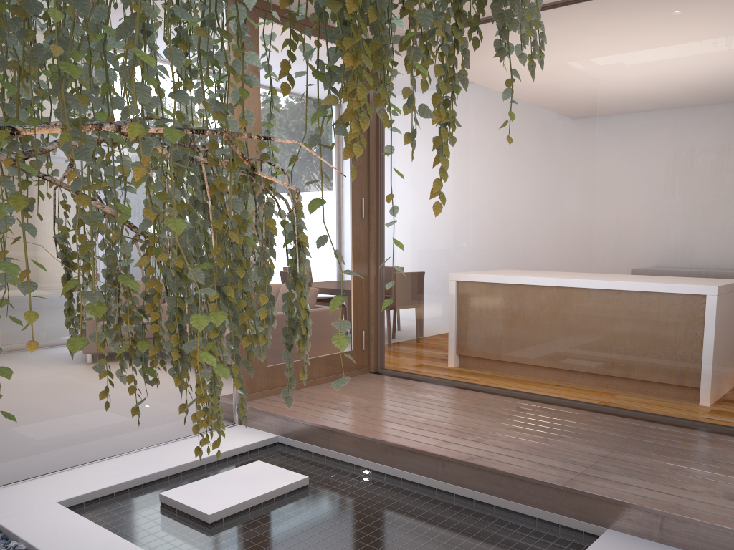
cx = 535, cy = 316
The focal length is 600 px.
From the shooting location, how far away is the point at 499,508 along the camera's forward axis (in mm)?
2758

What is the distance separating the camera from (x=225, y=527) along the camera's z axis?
8.36 ft

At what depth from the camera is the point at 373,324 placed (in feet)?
15.2

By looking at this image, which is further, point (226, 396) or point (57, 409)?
point (226, 396)

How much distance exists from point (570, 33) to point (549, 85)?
1.04ft

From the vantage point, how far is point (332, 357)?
4.36 meters

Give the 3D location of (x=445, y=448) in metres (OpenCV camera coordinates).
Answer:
(-0.44, 0.66, 3.01)

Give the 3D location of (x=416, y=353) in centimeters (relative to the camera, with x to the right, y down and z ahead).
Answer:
(-89, 28, 449)

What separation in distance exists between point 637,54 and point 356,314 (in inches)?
104

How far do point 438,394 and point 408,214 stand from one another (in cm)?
136

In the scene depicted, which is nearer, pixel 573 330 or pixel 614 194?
pixel 614 194

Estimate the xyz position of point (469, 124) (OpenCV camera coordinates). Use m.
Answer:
(-0.48, -1.28, 4.05)

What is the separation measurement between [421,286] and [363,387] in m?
0.83

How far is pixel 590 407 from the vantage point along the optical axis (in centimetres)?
375

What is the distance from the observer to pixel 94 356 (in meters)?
3.08

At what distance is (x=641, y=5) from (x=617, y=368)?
2.07 meters

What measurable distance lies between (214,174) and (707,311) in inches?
106

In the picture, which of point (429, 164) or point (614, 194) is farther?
point (429, 164)

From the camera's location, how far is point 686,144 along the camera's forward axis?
3.30 m

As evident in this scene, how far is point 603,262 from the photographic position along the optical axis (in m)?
3.62

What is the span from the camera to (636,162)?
3457 millimetres

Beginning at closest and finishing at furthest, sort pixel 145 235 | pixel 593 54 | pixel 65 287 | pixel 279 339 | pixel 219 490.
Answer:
pixel 65 287
pixel 145 235
pixel 219 490
pixel 593 54
pixel 279 339

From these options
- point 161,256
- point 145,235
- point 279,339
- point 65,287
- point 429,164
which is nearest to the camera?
point 65,287
